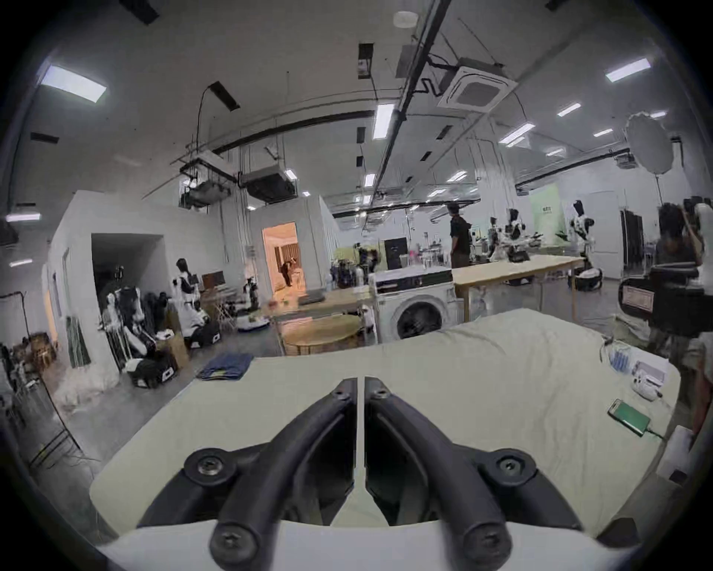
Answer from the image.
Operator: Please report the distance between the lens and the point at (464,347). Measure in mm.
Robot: 852 millimetres
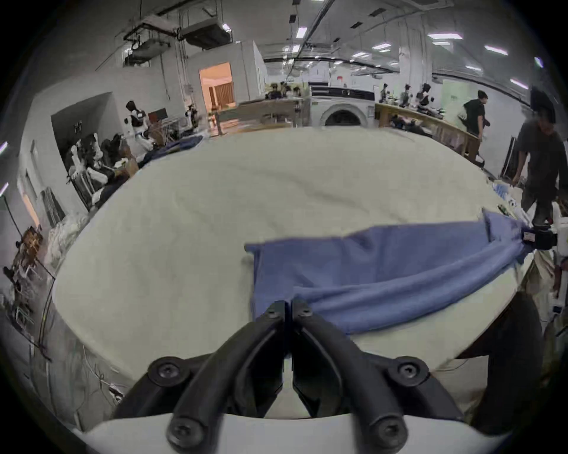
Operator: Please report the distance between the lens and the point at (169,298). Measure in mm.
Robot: 178 millimetres
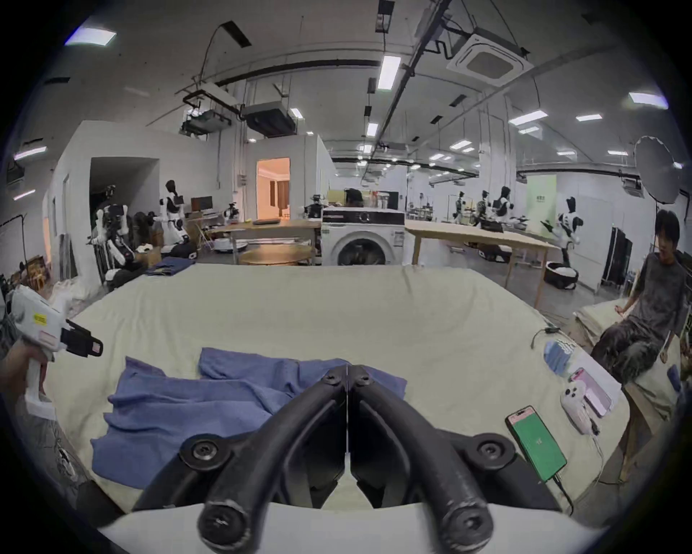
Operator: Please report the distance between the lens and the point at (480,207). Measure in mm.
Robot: 4307 millimetres
